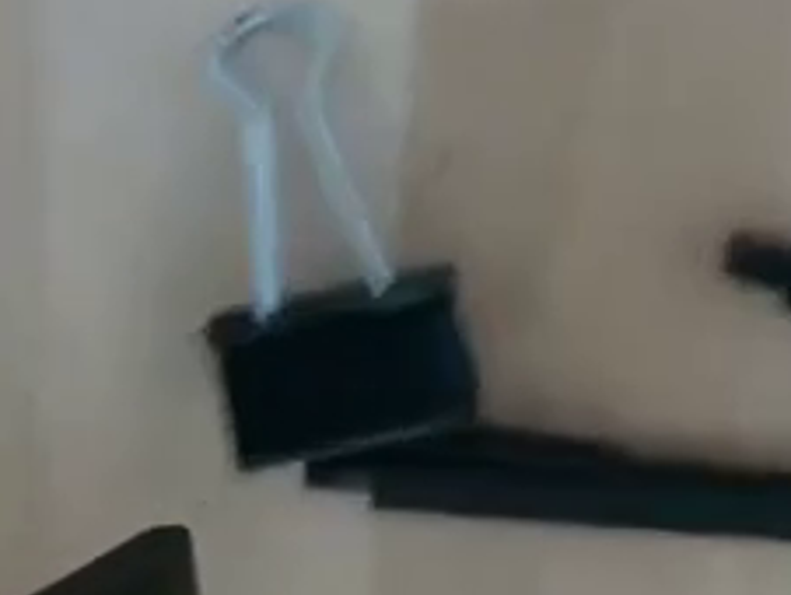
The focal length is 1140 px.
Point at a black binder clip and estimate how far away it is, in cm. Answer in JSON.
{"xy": [348, 369], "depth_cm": 14.5}
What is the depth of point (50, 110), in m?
0.14
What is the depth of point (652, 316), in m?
0.15
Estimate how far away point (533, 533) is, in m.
0.16
